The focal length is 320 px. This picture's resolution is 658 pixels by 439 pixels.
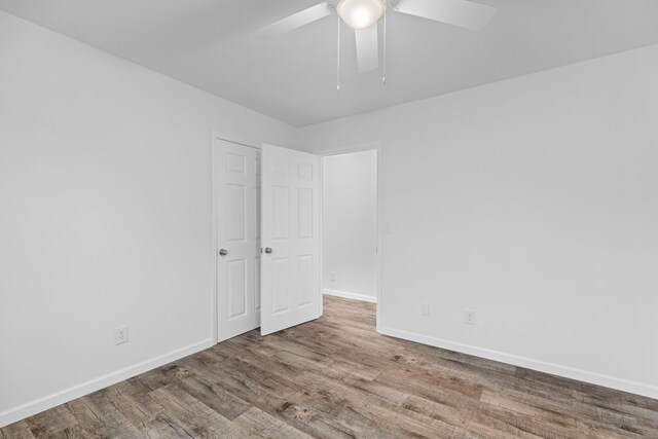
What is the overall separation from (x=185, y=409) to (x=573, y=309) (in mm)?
2894

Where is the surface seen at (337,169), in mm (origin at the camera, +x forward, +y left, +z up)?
(5168, -142, 816)

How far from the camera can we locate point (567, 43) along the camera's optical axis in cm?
216

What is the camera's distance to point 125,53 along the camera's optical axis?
7.70ft

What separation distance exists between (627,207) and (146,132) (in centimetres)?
369

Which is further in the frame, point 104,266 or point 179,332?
point 179,332

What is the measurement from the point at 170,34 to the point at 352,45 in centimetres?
120

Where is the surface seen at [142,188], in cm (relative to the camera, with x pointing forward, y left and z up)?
(256, 150, 25)

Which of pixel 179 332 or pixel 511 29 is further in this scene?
pixel 179 332

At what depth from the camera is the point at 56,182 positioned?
2.10 m

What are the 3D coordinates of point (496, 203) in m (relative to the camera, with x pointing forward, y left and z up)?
(2.79, -1.46, 0.14)

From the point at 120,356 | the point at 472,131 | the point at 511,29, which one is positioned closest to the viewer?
the point at 511,29

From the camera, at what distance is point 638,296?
226 centimetres

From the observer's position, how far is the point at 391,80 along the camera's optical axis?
2.75m

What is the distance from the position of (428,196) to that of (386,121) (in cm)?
93

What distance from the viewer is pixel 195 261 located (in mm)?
2943

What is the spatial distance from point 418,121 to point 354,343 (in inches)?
90.8

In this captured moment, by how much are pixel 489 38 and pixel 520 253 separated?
66.0 inches

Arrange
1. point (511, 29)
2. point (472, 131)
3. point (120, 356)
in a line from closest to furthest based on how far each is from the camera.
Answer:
point (511, 29)
point (120, 356)
point (472, 131)

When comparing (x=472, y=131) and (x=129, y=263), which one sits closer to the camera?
(x=129, y=263)

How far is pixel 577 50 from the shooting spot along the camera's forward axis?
2256 millimetres

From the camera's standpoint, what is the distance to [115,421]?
1.95m

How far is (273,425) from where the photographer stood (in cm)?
192
